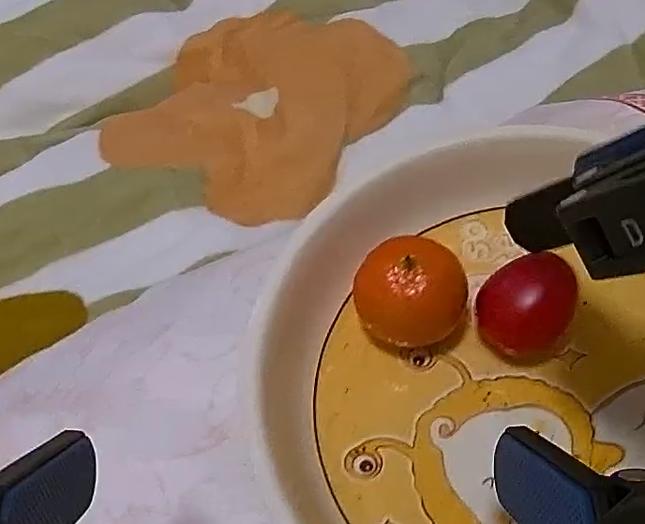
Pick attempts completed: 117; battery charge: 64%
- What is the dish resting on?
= A patterned cloth
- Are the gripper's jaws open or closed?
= The gripper is open.
- how far away is the spot at 632,124 from the camera in this shot
Use millimetres. Number only.
= 309
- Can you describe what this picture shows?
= A small orange citrus fruit and a glossy red oval item sit in a cream dish with a yellow cartoon design, on a patterned cloth, with parts of a gripper at the edges of the view.
- The small glossy red oval fruit @ 525,304 is how far from the camera? Use millimetres. Number only.
= 221
- For this image, is the spot at 352,168 less than 980 mm away from the camera? True or false?
= true
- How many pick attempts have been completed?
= 117 pick attempts have been completed.
- Give the depth of the round orange mandarin @ 411,301 relative to the camera. Use millimetres. Number only.
= 223
